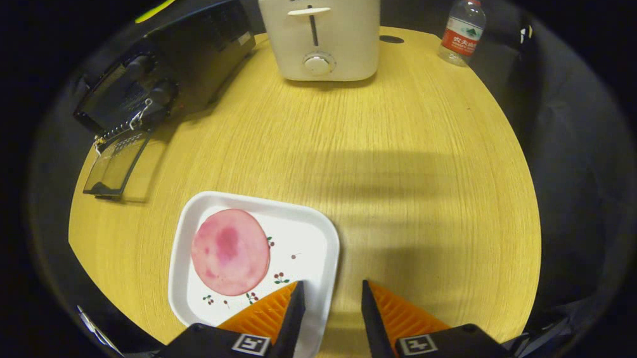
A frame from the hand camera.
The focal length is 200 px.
| estimated depth of the spot at pixel x=425, y=239 | 5.5 inches |
| the spot at pixel x=201, y=174 range from camera | 7.9 inches |
| the spot at pixel x=397, y=248 distance from the spot at pixel x=201, y=174 | 8.3 inches |
| range to the spot at pixel x=180, y=190 | 7.7 inches |
| the spot at pixel x=397, y=248 z-depth | 5.5 inches |
| the spot at pixel x=168, y=180 z distance from camera | 8.2 inches |
| farther from lens, the spot at pixel x=284, y=248 or the spot at pixel x=241, y=149 | the spot at pixel x=241, y=149 |
